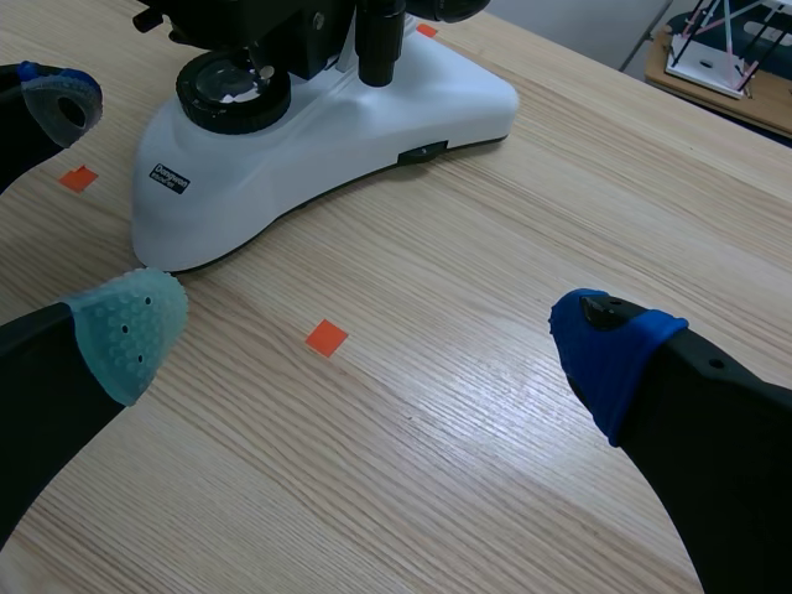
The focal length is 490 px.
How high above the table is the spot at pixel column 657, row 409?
Its height is 7.9 inches.
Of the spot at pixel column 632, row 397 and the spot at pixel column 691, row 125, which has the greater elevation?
The spot at pixel column 632, row 397 is higher.
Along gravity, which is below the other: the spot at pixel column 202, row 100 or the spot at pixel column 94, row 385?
The spot at pixel column 202, row 100 is lower.
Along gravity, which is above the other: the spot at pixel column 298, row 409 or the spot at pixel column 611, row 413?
It's the spot at pixel column 611, row 413.
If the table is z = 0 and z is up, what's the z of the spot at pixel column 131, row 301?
It's 7.6 inches up.
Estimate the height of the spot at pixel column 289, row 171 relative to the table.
It's 1.9 inches up.
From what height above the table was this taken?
The camera is at 11.1 inches.
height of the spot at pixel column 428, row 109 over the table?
Its height is 2.0 inches.
